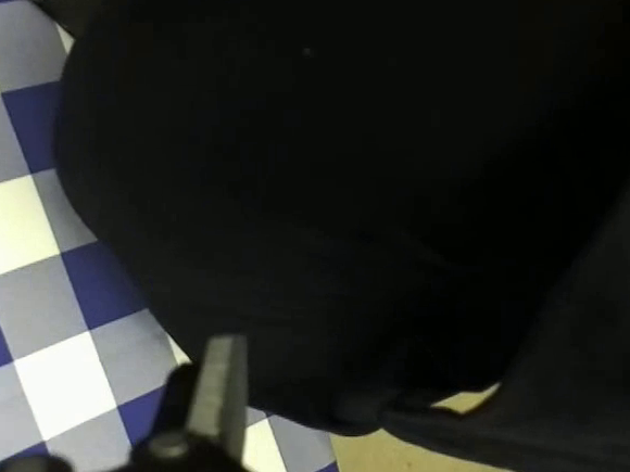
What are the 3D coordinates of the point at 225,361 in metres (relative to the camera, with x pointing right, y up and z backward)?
(-0.016, -0.023, -0.141)

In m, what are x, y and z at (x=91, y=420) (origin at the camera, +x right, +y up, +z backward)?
(-0.121, -0.100, -0.426)

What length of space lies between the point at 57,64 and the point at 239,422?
347 millimetres

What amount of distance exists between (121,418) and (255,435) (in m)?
0.086

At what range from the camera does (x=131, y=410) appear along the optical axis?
1.438ft

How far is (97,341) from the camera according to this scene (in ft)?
1.415

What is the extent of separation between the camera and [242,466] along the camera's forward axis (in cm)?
11.0

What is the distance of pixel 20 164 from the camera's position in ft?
1.370

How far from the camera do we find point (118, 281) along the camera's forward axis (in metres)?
0.441

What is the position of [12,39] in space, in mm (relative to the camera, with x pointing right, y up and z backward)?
(-158, 102, -421)

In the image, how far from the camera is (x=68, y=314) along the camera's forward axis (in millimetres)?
425

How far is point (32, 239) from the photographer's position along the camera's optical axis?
0.418m

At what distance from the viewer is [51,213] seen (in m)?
0.424

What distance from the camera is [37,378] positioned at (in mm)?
413
